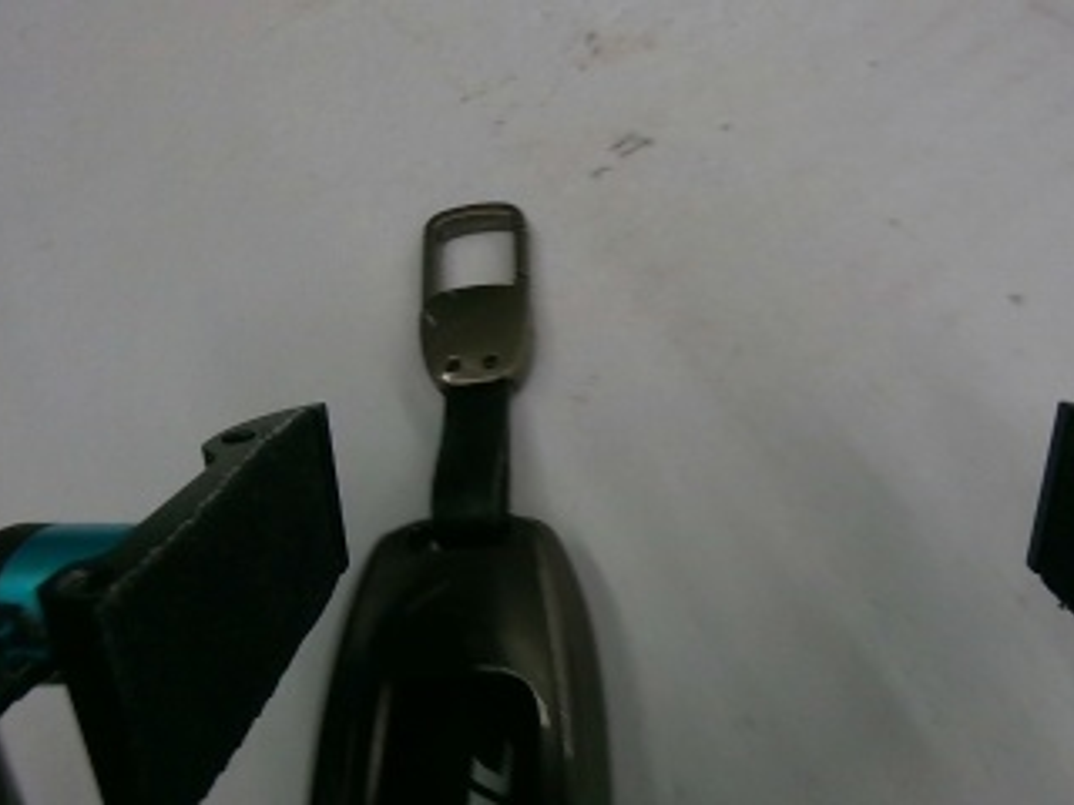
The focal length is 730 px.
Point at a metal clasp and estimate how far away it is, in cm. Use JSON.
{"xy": [474, 333], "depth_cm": 13.1}
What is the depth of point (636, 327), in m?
0.139
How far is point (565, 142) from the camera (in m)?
0.159
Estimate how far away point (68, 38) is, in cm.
18.7
